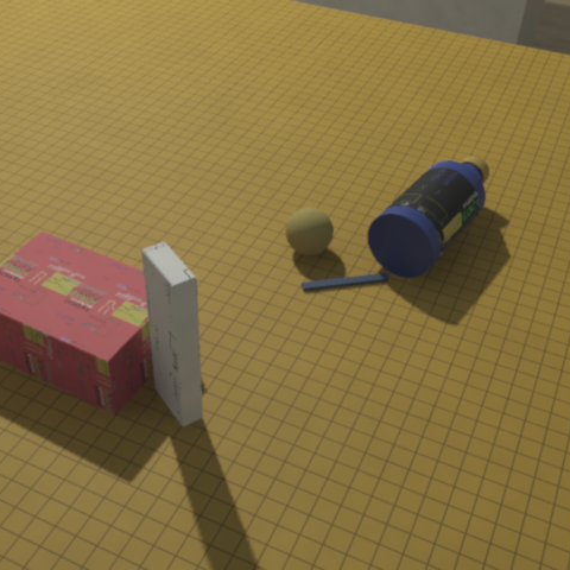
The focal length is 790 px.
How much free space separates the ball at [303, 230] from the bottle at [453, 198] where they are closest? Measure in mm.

31 mm

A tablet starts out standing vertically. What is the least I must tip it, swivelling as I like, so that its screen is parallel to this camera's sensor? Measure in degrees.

41°

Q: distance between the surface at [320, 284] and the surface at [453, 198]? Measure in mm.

138 mm

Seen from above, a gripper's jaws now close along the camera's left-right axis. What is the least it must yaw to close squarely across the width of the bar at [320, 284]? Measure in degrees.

75°

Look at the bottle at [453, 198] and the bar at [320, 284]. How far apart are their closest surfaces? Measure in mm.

6 mm

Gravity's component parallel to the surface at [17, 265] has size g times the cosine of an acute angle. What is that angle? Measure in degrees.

90°

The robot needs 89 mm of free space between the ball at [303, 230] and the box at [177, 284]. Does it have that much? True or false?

true

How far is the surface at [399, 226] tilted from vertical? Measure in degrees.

0°

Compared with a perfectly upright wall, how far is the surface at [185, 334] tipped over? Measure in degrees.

0°

